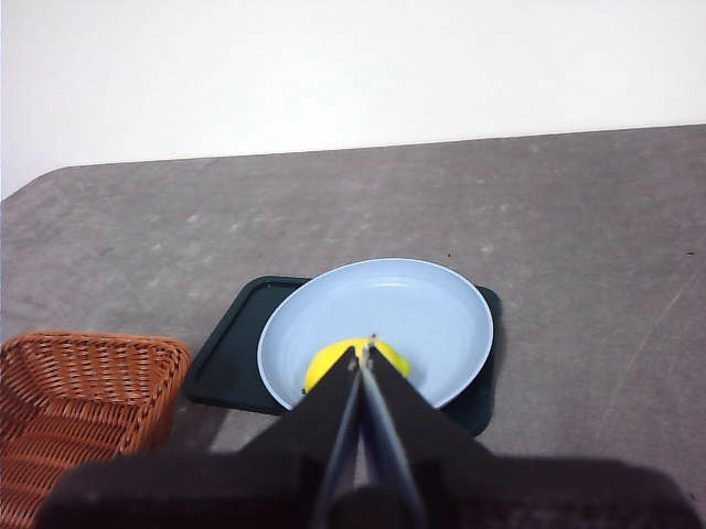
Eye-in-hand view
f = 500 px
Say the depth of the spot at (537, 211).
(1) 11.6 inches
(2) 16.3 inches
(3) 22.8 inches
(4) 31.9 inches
3
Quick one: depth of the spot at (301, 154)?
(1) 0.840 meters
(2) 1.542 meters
1
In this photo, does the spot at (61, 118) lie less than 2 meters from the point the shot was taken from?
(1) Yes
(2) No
1
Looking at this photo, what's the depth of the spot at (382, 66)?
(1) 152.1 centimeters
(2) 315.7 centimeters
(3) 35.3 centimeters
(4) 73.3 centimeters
4
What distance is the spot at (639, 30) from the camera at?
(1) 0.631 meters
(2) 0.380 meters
1
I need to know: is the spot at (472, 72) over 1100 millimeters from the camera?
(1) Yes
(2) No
2
